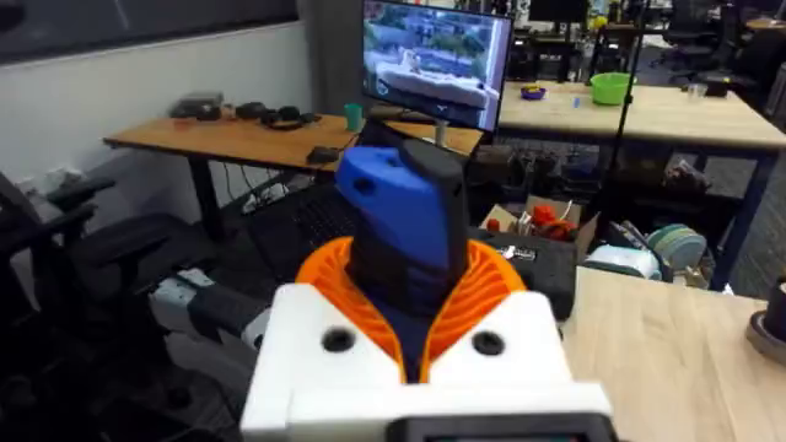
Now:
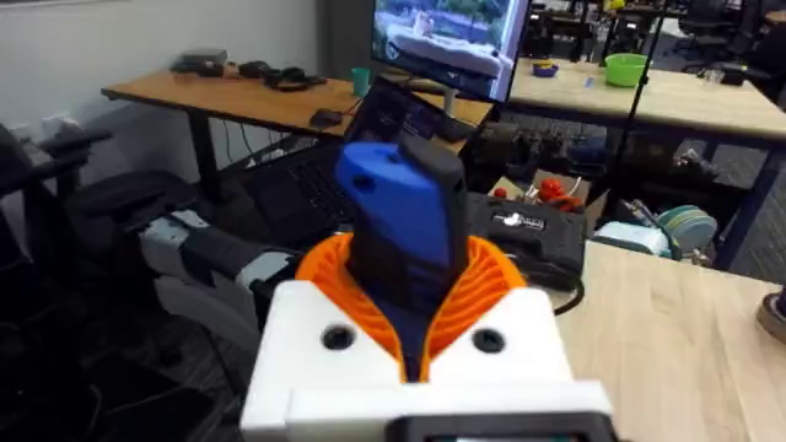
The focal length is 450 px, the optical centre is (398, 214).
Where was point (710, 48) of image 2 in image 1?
[695, 58]
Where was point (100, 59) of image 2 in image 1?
[101, 109]
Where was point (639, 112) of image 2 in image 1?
[626, 131]
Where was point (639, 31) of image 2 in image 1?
[621, 51]
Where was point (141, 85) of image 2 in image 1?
[142, 132]
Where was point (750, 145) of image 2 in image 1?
[739, 156]
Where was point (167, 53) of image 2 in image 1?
[165, 99]
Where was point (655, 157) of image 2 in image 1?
[647, 171]
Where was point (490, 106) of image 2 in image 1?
[480, 135]
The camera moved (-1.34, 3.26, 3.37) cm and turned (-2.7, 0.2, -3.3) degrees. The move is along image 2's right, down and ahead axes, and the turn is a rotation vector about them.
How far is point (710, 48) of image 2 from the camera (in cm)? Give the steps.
In image 1: (695, 58)
Lens distortion: small
With the camera's turn undone = (695, 58) rotated by (2.7, -0.2, 3.3) degrees = (707, 52)
Parallax in y = 52 - 48 = 4 px, too small to triangulate
Depth ≈ 473.2 cm
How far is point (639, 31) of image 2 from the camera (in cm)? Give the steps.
In image 1: (621, 51)
Lens distortion: small
With the camera's turn undone = (621, 51) rotated by (2.7, -0.2, 3.3) degrees = (633, 40)
Parallax in y = 40 - 31 = 9 px, too small to triangulate
Depth ≈ 234.5 cm
